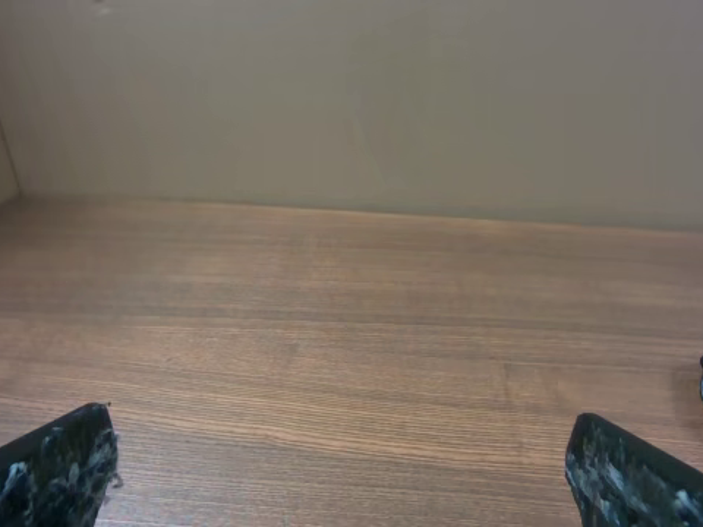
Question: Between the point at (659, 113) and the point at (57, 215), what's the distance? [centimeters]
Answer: 74.2 cm.

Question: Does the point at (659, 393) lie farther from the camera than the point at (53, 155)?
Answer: No.

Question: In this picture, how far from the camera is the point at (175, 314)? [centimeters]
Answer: 41.9 cm.

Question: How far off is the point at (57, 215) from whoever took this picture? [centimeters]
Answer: 60.4 cm.

